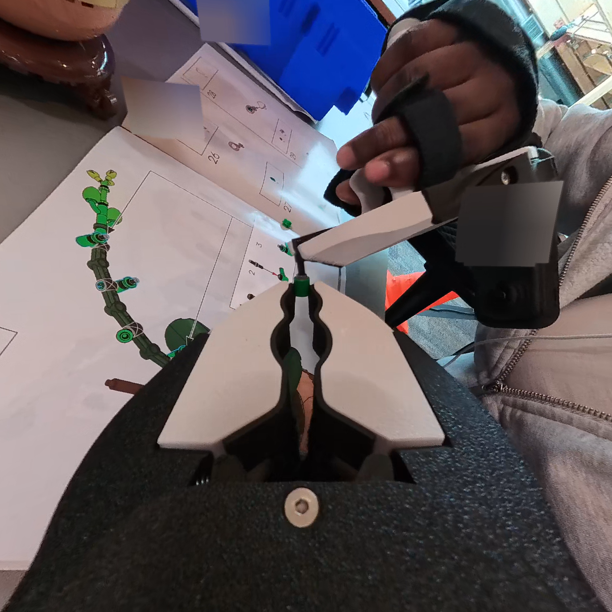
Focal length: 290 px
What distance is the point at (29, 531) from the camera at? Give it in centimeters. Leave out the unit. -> 8.4
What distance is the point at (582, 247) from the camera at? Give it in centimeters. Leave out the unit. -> 23.2
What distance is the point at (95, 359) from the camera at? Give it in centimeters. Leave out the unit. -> 11.3
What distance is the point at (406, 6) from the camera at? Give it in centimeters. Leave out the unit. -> 269.6
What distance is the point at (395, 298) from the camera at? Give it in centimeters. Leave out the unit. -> 148.0
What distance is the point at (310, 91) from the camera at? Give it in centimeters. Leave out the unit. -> 32.2
